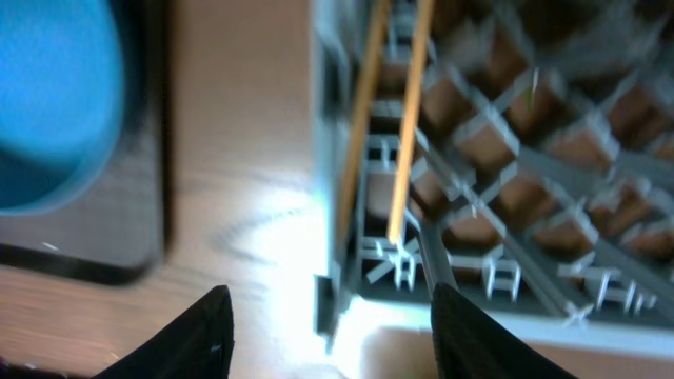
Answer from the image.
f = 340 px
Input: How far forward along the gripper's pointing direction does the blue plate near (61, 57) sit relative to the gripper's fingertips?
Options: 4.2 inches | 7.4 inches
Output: 7.4 inches
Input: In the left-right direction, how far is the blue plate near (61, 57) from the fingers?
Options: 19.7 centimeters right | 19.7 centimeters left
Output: 19.7 centimeters left
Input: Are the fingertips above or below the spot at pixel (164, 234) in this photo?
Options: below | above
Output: below
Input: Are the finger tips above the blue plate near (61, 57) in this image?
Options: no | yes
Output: no
